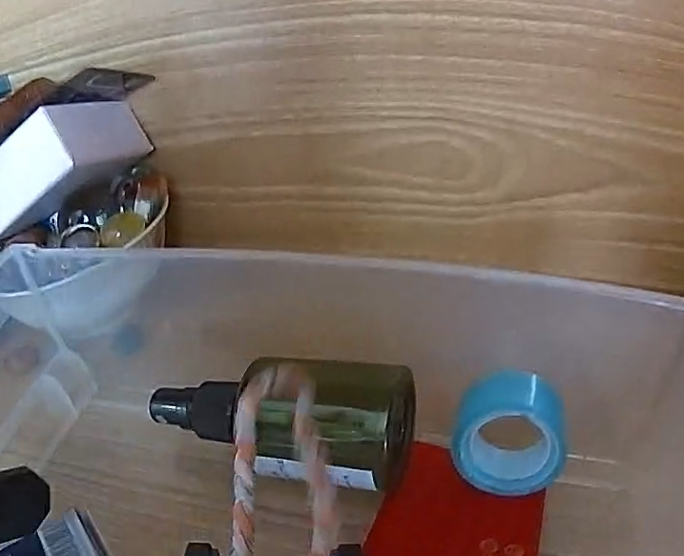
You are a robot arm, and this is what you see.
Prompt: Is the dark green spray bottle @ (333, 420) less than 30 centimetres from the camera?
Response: Yes.

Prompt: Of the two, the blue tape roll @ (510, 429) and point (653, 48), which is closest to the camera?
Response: The blue tape roll @ (510, 429).

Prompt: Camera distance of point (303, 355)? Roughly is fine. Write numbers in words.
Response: Twenty-one centimetres.

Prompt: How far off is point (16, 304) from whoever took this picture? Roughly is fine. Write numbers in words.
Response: Twenty-two centimetres.

